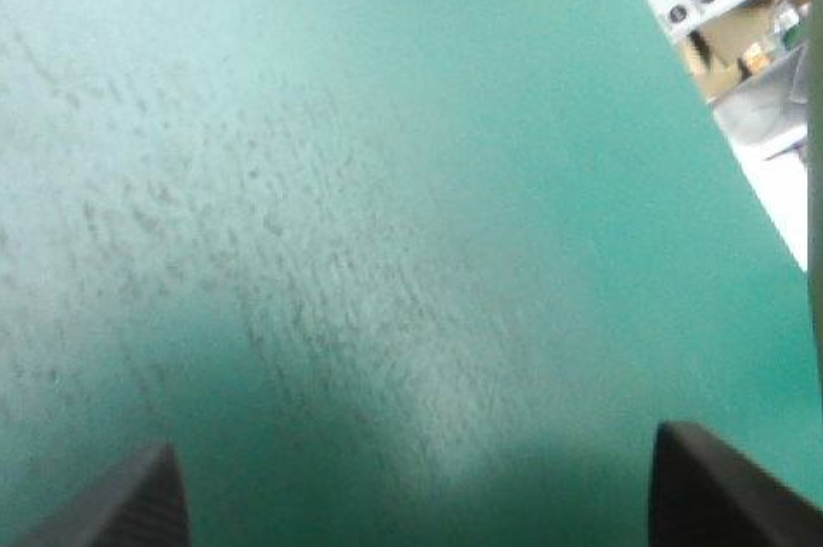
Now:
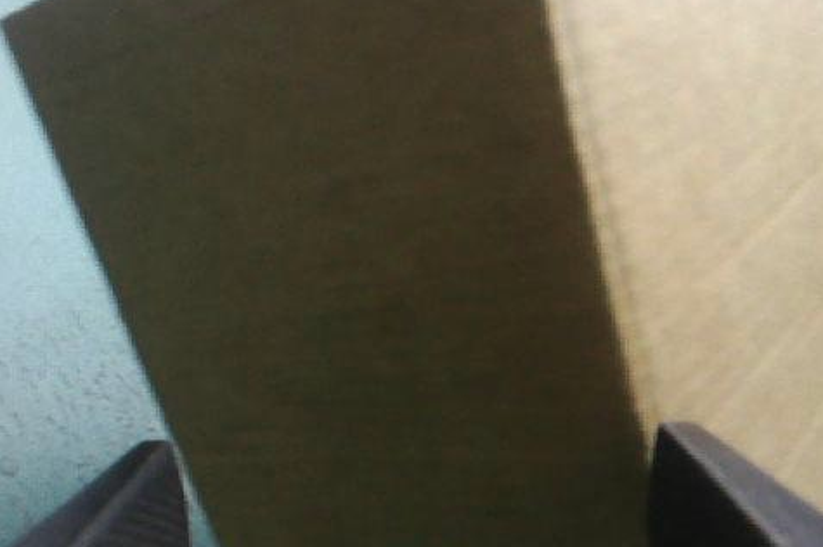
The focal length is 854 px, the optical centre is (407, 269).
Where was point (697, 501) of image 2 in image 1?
on the gripper
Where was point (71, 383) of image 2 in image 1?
[315, 165]
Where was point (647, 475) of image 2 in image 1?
on the gripper
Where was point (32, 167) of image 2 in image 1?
out of view
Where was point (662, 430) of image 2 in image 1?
on the gripper
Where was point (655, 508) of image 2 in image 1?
on the gripper
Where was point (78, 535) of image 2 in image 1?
on the gripper
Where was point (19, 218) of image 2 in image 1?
out of view
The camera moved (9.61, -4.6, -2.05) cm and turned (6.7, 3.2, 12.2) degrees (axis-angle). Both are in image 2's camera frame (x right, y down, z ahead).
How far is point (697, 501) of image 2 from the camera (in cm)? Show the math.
Same point in image 1: it moves with the camera, so can't triangulate
Estimated depth ≈ 10.1 cm
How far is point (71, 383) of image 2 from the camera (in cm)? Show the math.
Same point in image 1: (315, 165)
Lens distortion: small
Without the rotation = (315, 165) rotated by (-6.7, -3.2, -12.2) degrees = (258, 291)
Disparity in x = 258 - 71 = 187 px
Pixels from centre = 258 - 407 = -149 px
Depth = (focal length · move right - pixels from centre · move ahead) / disparity = (854 · 9.61 - (-149) · (-2.05)) / 187 = (8206.94 - 305.45) / 187 = 7901.49 / 187 = 42.3 cm
